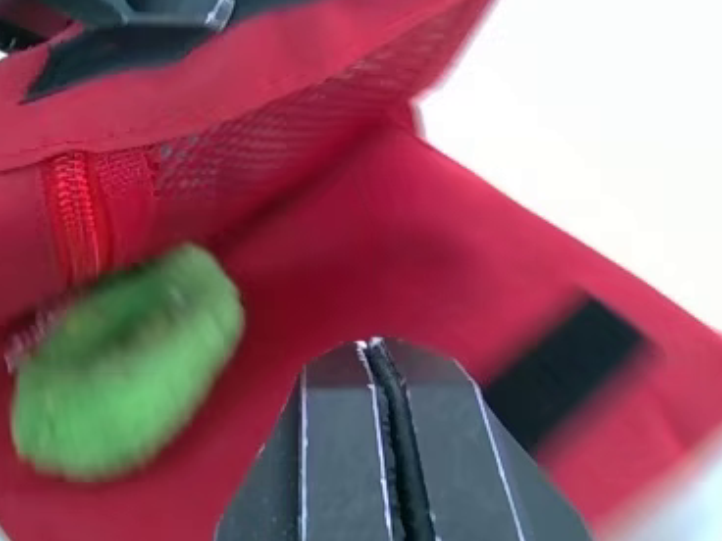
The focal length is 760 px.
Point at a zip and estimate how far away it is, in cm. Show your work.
Position in the image: (75, 198)
Edge pixels: (52, 223), (104, 211)
Size in pixels = sqrt((104 - 52)^2 + (223 - 211)^2) = 53 px
True size ≈ 1.1 cm
Depth = focal length * true size / size in pixels = 760 * 1.1 / 53 = 15.8 cm
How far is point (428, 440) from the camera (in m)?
0.068
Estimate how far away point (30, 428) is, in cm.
18.6
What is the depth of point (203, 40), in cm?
15.5
